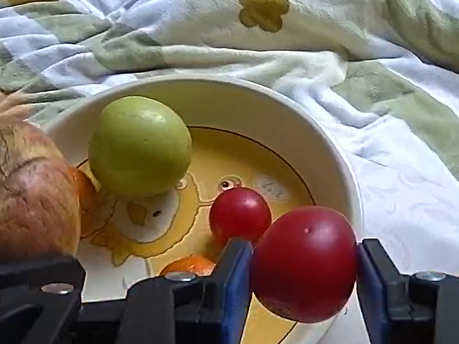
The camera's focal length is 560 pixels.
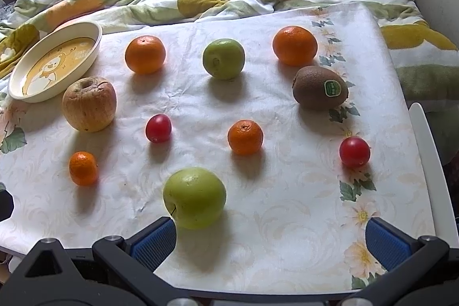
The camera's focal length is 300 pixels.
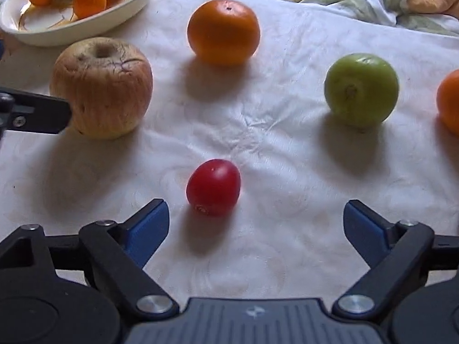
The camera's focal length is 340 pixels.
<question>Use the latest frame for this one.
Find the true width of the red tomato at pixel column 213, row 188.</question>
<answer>2.8 cm.</answer>
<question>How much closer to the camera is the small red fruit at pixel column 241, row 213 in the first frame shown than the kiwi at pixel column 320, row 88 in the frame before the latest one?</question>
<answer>4.8 cm.</answer>
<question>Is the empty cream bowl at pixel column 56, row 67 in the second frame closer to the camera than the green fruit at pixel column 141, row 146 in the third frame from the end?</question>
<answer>No.</answer>
